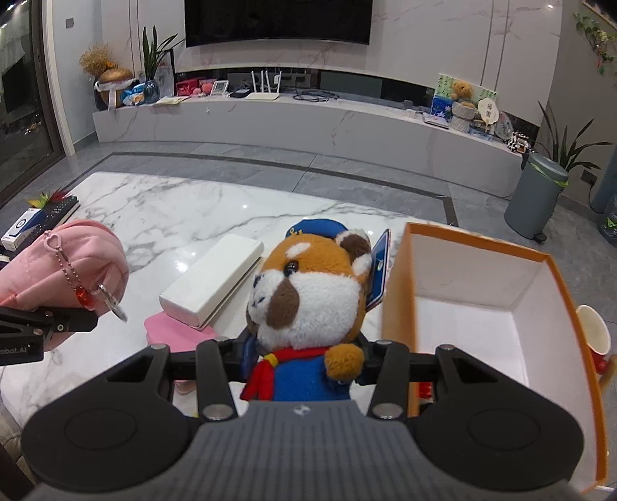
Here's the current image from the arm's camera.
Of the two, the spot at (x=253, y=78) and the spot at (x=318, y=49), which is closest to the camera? the spot at (x=318, y=49)
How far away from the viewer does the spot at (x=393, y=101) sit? 1.60 m
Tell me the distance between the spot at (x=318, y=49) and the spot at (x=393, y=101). 0.58 m
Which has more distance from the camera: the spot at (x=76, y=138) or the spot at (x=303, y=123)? the spot at (x=76, y=138)
